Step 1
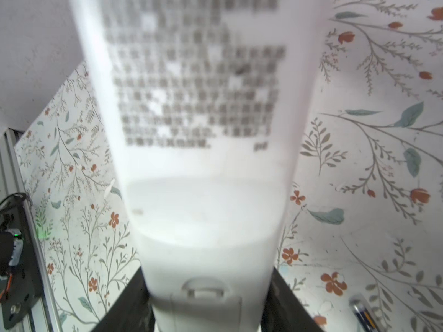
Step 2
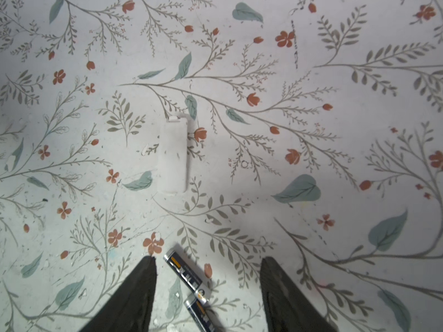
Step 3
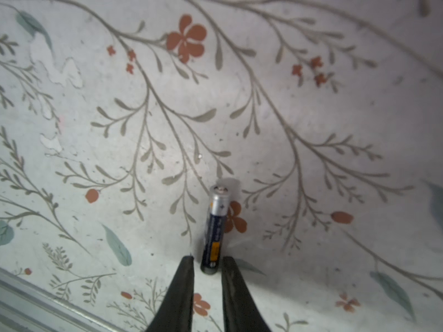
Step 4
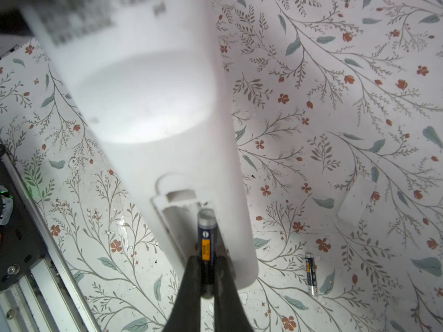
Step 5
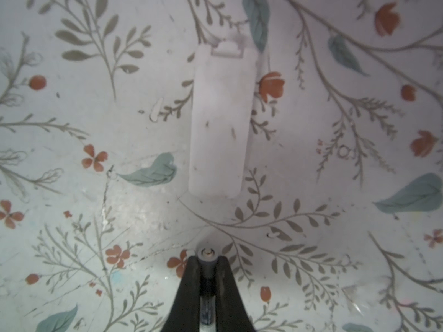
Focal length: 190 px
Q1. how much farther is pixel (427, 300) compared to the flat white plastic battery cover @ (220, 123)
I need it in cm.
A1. 3.7 cm

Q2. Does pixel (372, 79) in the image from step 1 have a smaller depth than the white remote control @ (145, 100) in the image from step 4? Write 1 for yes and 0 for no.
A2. 0

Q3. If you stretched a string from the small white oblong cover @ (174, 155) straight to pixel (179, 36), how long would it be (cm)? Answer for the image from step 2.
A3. 11.7 cm

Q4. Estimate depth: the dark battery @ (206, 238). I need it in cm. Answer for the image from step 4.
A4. 8.6 cm

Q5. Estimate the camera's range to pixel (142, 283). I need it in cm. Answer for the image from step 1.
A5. 6.2 cm

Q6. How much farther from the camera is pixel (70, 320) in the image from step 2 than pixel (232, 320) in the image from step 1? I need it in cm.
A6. 8.0 cm

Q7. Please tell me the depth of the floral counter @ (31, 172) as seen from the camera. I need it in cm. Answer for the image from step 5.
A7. 8.4 cm

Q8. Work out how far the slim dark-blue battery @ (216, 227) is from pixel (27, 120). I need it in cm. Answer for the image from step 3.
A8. 11.5 cm

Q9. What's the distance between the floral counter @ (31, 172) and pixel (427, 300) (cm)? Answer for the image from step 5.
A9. 22.2 cm

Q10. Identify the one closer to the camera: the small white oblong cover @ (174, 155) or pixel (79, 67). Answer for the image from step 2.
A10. the small white oblong cover @ (174, 155)

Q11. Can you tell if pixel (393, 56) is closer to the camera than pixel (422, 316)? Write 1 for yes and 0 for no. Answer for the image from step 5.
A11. 1

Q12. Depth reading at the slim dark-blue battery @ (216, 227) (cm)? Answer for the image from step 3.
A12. 8.8 cm

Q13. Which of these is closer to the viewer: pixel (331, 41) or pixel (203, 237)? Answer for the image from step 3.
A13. pixel (331, 41)

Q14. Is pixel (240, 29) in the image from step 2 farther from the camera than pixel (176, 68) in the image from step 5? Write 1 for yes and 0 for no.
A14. 1

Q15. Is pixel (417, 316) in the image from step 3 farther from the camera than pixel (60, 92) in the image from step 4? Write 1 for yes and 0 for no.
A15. 0

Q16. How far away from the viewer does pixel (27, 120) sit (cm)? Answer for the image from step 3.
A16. 9.3 cm

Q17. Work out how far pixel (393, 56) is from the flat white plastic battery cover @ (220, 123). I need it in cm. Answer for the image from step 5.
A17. 8.1 cm

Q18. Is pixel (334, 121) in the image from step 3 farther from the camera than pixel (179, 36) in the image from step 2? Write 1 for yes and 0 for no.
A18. 0

